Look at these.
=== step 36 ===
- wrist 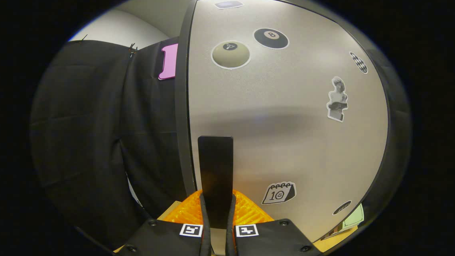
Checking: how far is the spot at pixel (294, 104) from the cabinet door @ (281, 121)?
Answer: 29 millimetres
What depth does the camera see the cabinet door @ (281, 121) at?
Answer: 135 millimetres
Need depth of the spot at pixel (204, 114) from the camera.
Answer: 147 millimetres
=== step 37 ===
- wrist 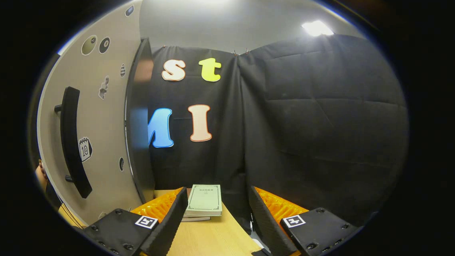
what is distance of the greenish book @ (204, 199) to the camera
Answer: 511 millimetres
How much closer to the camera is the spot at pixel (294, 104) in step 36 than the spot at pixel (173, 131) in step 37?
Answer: 686 millimetres
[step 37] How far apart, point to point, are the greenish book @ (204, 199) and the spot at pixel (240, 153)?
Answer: 483 millimetres
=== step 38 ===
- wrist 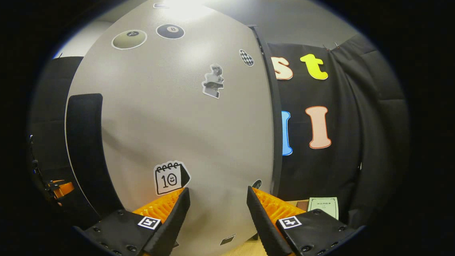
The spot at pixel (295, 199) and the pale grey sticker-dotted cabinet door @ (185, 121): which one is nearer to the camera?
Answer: the pale grey sticker-dotted cabinet door @ (185, 121)
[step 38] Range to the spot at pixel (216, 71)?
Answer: 165 millimetres
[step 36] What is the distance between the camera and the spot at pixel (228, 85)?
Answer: 139 millimetres
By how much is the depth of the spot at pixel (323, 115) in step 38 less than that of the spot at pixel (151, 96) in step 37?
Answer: 110 millimetres
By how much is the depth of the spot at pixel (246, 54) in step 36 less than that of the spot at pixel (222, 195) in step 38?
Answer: 33 millimetres
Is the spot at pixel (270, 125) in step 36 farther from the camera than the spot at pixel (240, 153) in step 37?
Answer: no
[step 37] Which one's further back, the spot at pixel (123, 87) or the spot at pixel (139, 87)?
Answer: the spot at pixel (139, 87)
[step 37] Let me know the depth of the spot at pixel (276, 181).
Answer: 739 millimetres
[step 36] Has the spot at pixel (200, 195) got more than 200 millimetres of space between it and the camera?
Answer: no
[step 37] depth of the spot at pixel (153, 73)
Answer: 763 millimetres
